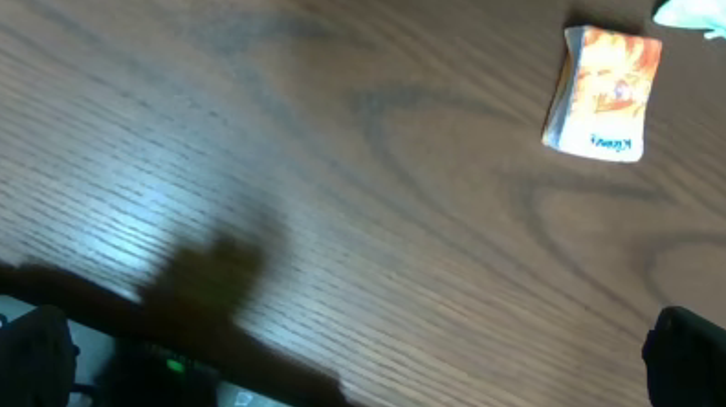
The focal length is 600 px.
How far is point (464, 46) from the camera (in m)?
0.355
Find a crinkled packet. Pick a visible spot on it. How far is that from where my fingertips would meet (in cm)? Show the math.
Where the fingertips would meet: at (348, 344), depth ≈ 9.5 cm
Crinkled packet: at (613, 61), depth ≈ 33.3 cm
Ahead = object depth - fingertip depth = 33.3 - 9.5 = 23.8 cm
Right of the fingertips ≈ 14.6 cm
Down from the fingertips ≈ -7.4 cm
Straight-line distance = √(ahead² + right² + down²) = √(23.8² + 14.6² + (-7.4)²) = 28.9 cm
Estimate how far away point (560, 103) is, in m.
0.356
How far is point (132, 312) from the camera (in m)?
0.337
